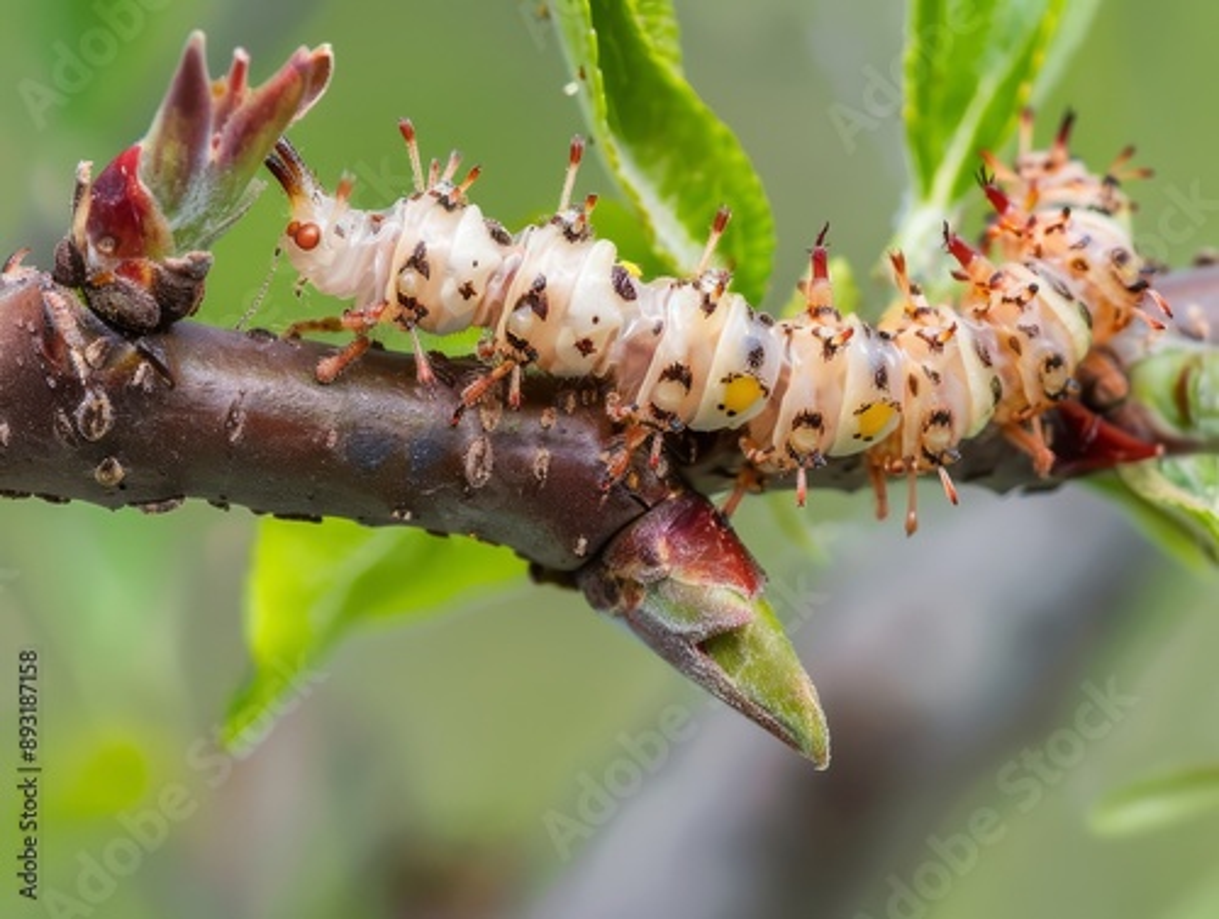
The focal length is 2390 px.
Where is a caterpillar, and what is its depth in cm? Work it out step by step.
Pixel: (737, 347)
Edge pixels: (298, 274), (1161, 325)
Size in pixels = sqrt((1161 - 298)^2 + (325 - 274)^2) = 865 px
Physical size ≈ 3.1 cm
Depth = focal length * physical size / size in pixels = 2390 * 3.1 / 865 = 8.6 cm
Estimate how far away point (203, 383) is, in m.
0.078
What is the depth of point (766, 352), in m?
0.085
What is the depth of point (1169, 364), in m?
0.095
